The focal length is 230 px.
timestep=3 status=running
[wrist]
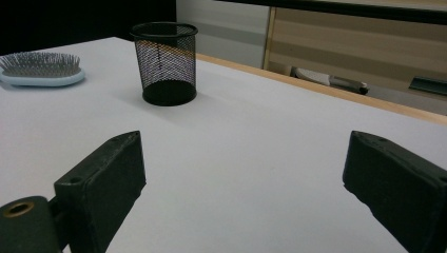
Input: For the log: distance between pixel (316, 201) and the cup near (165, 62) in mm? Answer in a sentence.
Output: It's about 233 millimeters.
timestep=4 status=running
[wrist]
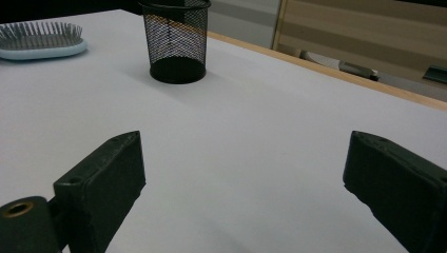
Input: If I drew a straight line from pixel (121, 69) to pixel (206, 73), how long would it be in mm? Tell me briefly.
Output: approx 126 millimeters
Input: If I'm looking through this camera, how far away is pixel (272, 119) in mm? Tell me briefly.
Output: Close to 263 millimeters.
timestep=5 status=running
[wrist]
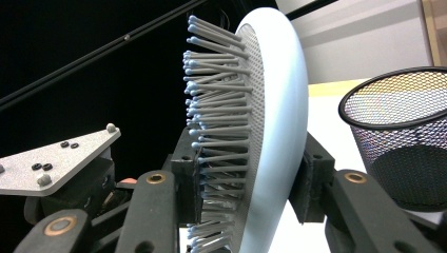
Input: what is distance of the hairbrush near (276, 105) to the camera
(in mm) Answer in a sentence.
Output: It's about 69 millimeters away.
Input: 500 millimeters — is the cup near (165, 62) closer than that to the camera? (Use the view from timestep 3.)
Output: yes
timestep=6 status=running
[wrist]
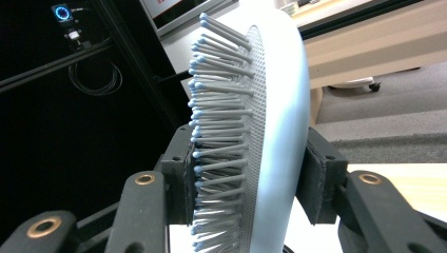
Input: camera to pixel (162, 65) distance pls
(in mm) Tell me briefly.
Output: About 1398 millimeters from the camera.
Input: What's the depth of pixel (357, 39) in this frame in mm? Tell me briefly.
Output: 1068 millimeters from the camera.
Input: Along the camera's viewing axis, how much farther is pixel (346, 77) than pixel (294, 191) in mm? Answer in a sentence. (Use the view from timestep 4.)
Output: Pixel (346, 77) is farther by 245 millimeters.
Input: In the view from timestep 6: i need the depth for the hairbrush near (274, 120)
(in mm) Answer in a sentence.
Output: I'd say 69 millimeters.
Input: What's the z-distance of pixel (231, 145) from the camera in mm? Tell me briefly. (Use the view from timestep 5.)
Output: Roughly 83 millimeters from the viewpoint.
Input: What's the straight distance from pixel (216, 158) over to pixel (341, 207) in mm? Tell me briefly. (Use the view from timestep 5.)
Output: Roughly 41 millimeters in a straight line.
